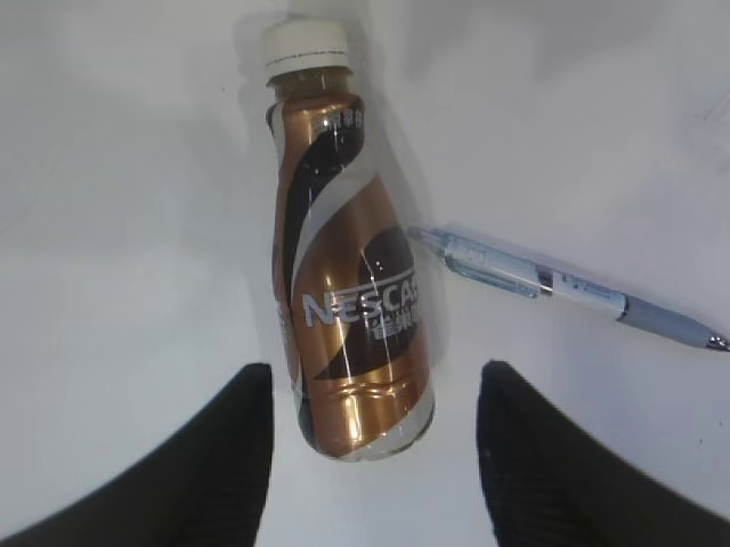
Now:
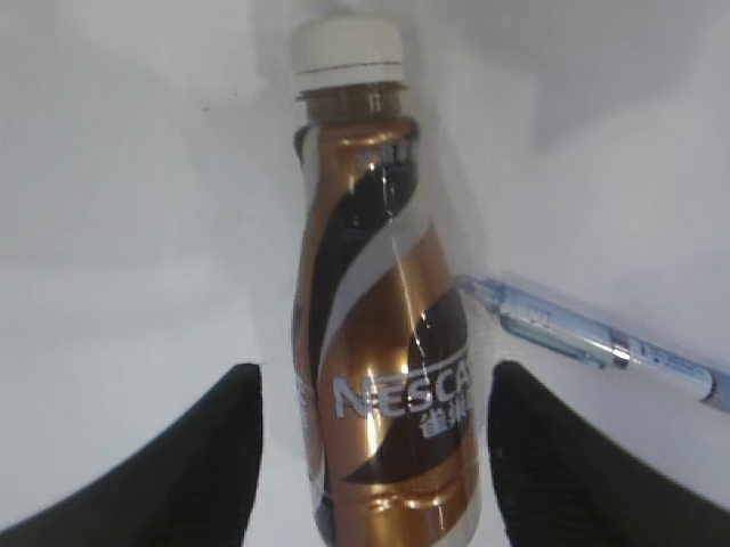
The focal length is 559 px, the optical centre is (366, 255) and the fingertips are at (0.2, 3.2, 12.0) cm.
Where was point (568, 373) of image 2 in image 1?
[506, 305]
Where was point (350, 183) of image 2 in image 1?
[309, 143]
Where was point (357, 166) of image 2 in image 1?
[314, 130]
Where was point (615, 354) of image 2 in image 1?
[541, 285]
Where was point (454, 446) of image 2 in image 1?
[403, 348]
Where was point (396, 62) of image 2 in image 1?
[341, 51]
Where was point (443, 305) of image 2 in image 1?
[388, 236]
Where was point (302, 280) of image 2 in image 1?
[277, 225]
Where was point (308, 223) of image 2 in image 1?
[280, 180]
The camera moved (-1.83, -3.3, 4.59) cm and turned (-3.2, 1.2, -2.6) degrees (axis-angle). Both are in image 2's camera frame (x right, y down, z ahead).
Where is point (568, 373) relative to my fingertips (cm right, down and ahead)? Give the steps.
Match in image 1: (506, 305)
Lens distortion: small
With the camera's turn undone = (506, 305) rotated by (3.2, -1.2, 2.6) degrees = (491, 279)
Shift in y = 279 - 373 = -94 px
Pixels from centre = 279 - 255 = 24 px
Depth = (focal length · move down - pixels from centre · move ahead) / shift = (559 · (-3.3) - 24 · 4.59) / (-94) = (-1844.7 - 110.16) / (-94) = -1954.86 / (-94) = 20.8 cm
Right of the camera = (x - centre x) · depth / focal length = (568 - 366) · 20.8 / 559 = 7.5 cm
Down from the camera = (y - centre y) · depth / focal length = (373 - 255) · 20.8 / 559 = 4.4 cm
From the fingertips = (right, down, depth) - fingertips = (7.5, 4.4, 20.8) - (0.2, 3.2, 12.0) = (7.3, 1.2, 8.8) cm
Between the fingers? no
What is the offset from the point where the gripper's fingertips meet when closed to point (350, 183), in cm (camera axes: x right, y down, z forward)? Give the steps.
Match in image 1: (309, 143)
Lens distortion: small
With the camera's turn undone = (309, 143) rotated by (3.2, -1.2, 2.6) degrees = (302, 107)
Shift in y = 107 - 183 = -76 px
Pixels from centre = 107 - 255 = -148 px
Depth = (focal length · move down - pixels from centre · move ahead) / shift = (559 · (-3.3) - (-148) · 4.59) / (-76) = (-1844.7 - (-679.32)) / (-76) = -1165.38 / (-76) = 15.3 cm
Right of the camera = (x - centre x) · depth / focal length = (350 - 366) · 15.3 / 559 = -0.4 cm
Down from the camera = (y - centre y) · depth / focal length = (183 - 255) · 15.3 / 559 = -2.0 cm
From the fingertips = (right, down, depth) - fingertips = (-0.4, -2.0, 15.3) - (0.2, 3.2, 12.0) = (-0.6, -5.2, 3.3) cm
Between the fingers? no
